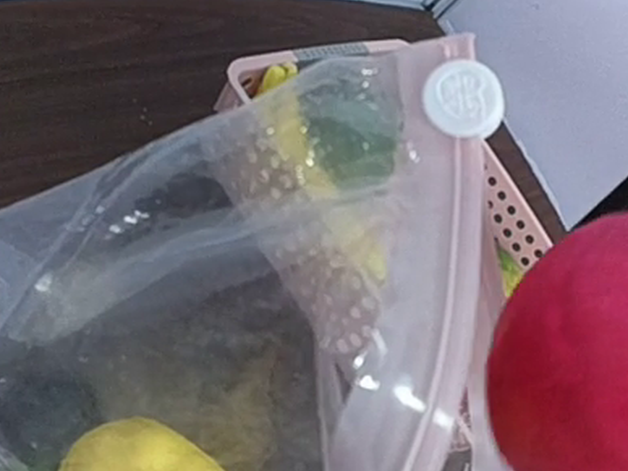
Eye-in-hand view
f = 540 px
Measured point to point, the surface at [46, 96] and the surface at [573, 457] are 38.8 cm apart.
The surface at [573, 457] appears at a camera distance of 7.8 cm.
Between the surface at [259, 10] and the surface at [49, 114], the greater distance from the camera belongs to the surface at [259, 10].
